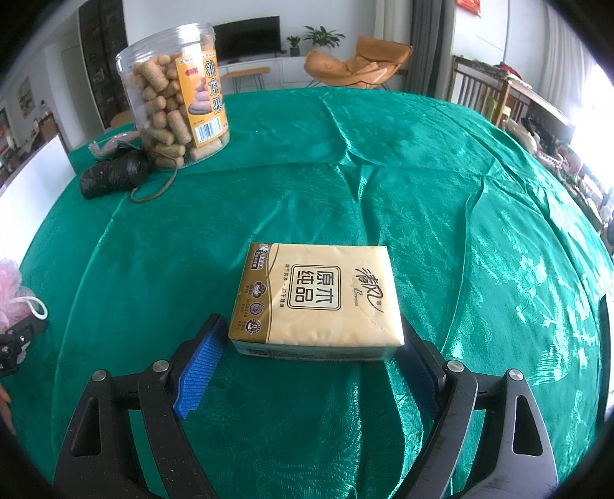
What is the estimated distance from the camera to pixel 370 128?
10.64 inches

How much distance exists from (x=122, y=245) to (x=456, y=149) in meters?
0.394

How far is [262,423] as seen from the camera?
0.088m

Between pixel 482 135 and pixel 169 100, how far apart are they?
47.8cm

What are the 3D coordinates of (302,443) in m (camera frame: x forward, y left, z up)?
(0.082, 0.001, -0.085)

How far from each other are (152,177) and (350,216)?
219 millimetres

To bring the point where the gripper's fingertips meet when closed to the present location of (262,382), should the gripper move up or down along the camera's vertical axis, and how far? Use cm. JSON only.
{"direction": "down", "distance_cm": 2.5}

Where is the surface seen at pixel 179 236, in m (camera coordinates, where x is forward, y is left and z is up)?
(0.160, 0.094, 0.013)

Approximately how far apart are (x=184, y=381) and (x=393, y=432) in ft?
0.302

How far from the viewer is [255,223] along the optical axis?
0.540 feet

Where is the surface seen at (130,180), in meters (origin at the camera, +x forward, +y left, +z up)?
(0.195, 0.187, 0.079)

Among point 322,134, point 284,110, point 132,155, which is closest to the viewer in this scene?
point 132,155

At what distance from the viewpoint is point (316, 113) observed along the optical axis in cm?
30.3

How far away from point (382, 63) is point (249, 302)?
2.134 metres

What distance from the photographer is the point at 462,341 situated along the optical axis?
0.105 m

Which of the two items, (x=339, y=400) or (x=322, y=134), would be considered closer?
(x=339, y=400)

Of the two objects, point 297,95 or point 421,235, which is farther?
point 297,95

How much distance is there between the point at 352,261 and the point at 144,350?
128mm

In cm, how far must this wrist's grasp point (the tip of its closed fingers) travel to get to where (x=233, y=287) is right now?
4.6

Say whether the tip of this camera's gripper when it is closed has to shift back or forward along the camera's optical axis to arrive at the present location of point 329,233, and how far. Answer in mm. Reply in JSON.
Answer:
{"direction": "forward", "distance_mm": 28}

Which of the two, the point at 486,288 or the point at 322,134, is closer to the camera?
the point at 486,288

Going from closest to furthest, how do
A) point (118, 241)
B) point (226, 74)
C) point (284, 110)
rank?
point (118, 241)
point (284, 110)
point (226, 74)

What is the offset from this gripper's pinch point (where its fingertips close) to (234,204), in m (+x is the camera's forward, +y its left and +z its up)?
(0.049, 0.056, 0.075)

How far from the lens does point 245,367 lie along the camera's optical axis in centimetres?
10.5

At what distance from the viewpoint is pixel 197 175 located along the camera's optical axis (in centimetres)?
21.0

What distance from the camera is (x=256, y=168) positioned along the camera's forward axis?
8.29 inches

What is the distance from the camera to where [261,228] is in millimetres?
161
